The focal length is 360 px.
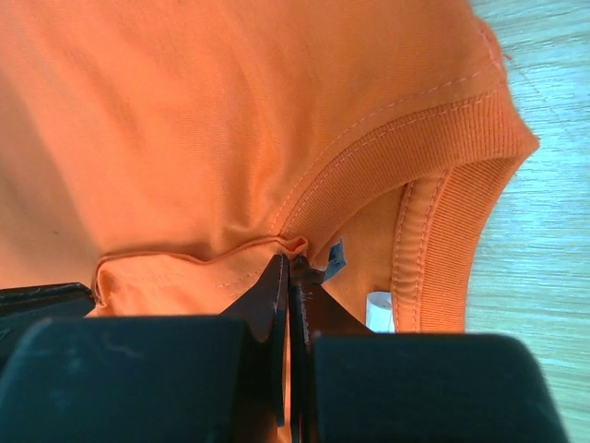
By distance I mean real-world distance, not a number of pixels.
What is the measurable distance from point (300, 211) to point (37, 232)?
171mm

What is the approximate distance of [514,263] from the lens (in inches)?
4.84

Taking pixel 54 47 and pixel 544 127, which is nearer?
pixel 544 127

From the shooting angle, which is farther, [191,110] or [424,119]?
[191,110]

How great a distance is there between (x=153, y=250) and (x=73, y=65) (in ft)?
0.285

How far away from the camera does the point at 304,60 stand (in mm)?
111

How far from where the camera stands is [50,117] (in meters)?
0.162

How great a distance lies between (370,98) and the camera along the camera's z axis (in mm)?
110

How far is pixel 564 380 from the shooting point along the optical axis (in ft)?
0.451

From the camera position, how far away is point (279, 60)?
4.47 inches

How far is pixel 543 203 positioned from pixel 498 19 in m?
0.056

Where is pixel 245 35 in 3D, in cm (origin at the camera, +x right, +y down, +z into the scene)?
(-1.6, -5.9, 11.4)

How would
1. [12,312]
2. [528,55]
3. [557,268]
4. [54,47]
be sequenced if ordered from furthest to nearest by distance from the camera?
1. [12,312]
2. [54,47]
3. [557,268]
4. [528,55]

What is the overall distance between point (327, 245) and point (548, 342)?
89 mm

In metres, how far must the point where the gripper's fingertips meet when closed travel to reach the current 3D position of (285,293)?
0.046

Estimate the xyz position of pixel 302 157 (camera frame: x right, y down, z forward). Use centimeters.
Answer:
(0.2, -2.2, 12.7)

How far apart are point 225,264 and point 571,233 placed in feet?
0.421

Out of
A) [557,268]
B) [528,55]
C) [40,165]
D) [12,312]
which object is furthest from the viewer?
[40,165]

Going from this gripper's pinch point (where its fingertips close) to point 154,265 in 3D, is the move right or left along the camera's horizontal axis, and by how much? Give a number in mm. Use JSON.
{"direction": "left", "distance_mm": 68}

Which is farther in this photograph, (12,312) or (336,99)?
(12,312)

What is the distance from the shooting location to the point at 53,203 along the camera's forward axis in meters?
0.192

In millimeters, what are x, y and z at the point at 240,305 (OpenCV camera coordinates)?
(-14, 21, 91)

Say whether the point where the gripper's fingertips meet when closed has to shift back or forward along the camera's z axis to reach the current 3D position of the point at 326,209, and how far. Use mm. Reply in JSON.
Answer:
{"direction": "back", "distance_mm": 19}

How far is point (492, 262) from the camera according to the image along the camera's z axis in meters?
0.125

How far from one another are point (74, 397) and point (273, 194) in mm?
112

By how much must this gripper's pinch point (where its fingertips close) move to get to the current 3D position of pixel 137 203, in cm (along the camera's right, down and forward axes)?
(-7.2, -2.6, 1.9)

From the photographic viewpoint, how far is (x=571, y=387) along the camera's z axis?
13.8 cm
